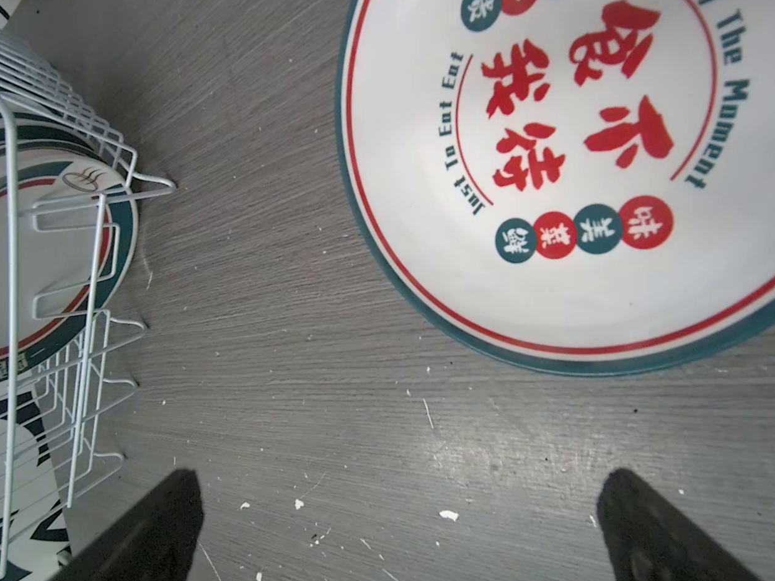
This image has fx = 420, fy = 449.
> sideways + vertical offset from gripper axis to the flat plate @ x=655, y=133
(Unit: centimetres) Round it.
9 cm to the right / 6 cm up.
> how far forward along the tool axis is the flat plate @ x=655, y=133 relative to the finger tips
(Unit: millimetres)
89 mm.
